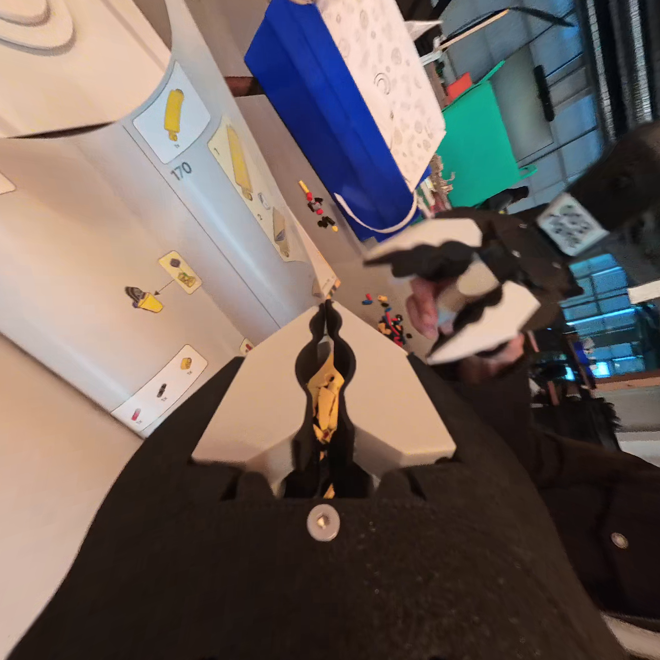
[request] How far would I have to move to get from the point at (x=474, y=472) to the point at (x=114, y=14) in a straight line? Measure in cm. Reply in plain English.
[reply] The direct distance between the point at (x=474, y=472) and the point at (x=114, y=14) works out to 37.3 cm.
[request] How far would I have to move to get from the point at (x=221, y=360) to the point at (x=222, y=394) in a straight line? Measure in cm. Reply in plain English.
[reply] The direct distance between the point at (x=221, y=360) and the point at (x=222, y=394) works out to 10.2 cm.
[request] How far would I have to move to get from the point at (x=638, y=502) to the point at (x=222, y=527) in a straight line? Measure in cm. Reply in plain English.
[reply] The direct distance between the point at (x=638, y=502) and the point at (x=222, y=527) works out to 56.4 cm.
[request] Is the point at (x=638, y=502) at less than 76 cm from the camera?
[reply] yes
